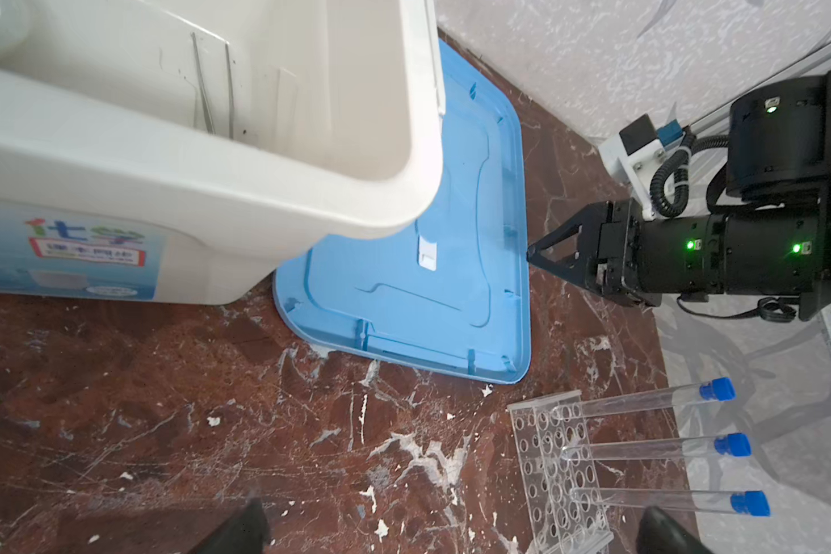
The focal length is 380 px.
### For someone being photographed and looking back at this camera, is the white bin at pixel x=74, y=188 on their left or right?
right

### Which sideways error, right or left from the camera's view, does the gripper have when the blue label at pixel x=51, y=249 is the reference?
right

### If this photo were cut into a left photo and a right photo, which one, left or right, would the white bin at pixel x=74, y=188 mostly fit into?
left

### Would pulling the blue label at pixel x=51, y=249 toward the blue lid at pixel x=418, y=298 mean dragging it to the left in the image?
no

